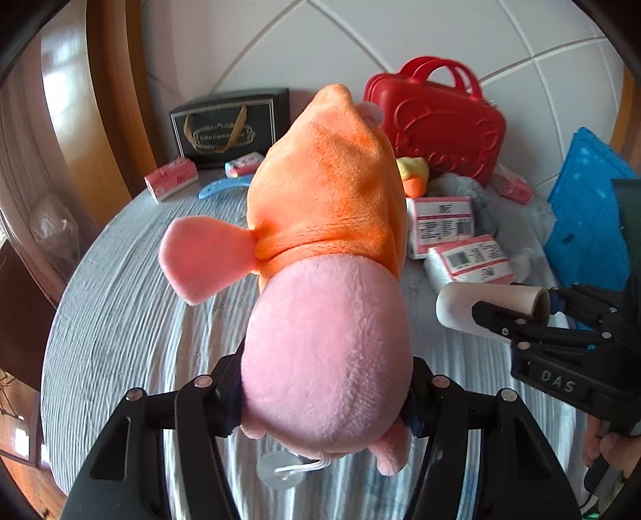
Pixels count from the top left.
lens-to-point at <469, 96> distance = 319mm.
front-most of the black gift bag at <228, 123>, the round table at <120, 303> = The round table.
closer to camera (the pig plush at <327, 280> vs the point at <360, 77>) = The pig plush at <327, 280>.
